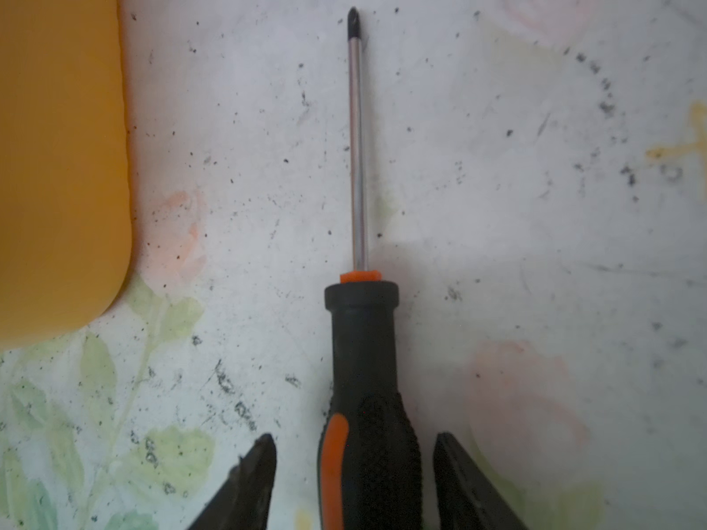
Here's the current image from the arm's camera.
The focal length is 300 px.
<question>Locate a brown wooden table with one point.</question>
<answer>I can't spot any brown wooden table.</answer>
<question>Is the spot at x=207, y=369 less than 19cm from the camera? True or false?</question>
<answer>True.</answer>
